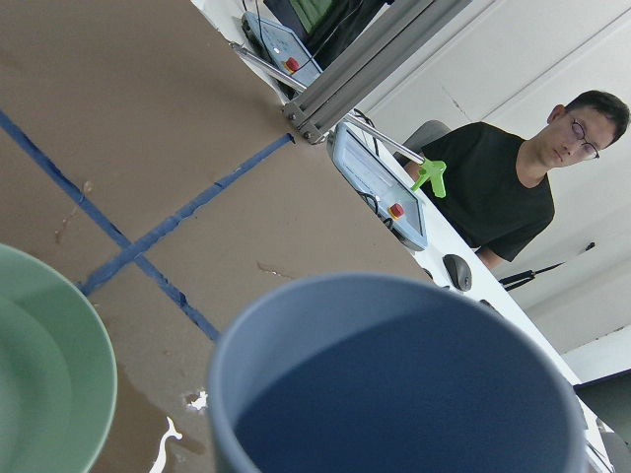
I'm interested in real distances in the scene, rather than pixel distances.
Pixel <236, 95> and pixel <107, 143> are 0.244 meters apart.
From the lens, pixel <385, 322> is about 0.139 meters away.
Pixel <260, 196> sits 0.474 meters from the camera.
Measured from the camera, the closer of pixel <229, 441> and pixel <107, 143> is pixel <229, 441>.
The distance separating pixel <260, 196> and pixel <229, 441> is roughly 0.397 meters.
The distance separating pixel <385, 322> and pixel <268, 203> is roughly 0.351 meters.
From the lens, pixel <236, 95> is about 0.564 meters away.
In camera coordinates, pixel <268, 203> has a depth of 0.478 meters.
